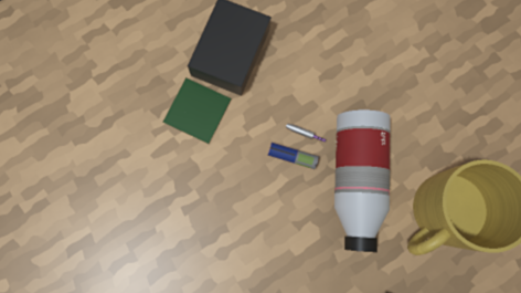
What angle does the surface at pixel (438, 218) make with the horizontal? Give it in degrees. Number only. 89
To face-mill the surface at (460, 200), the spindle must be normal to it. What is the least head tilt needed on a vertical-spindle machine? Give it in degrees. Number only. 0
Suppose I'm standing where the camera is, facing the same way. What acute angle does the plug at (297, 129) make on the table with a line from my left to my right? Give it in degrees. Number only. 22
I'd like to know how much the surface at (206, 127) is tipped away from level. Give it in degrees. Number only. 0
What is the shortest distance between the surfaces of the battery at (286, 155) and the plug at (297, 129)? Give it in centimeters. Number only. 1.6
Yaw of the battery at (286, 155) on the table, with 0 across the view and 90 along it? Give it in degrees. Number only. 17
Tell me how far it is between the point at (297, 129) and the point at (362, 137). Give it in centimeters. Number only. 7.1
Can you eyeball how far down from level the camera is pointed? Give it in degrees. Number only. 79
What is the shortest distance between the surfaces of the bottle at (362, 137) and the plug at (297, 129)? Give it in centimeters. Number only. 1.3
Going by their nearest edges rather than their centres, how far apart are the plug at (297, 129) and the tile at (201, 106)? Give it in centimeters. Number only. 6.4
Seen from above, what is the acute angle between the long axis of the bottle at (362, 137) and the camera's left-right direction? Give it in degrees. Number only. 87
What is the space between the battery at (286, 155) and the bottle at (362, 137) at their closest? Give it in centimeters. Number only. 1.7
